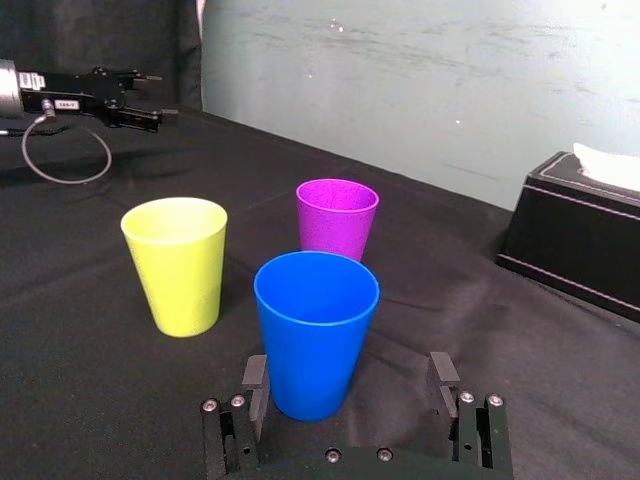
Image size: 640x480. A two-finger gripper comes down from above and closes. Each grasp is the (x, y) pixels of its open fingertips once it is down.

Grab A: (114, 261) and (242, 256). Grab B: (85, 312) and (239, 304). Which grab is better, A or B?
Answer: A

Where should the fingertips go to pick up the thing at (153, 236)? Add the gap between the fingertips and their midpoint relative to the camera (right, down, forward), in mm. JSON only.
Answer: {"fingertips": [[110, 265], [243, 250]], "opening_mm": 84, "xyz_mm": [-96, 8, 262]}

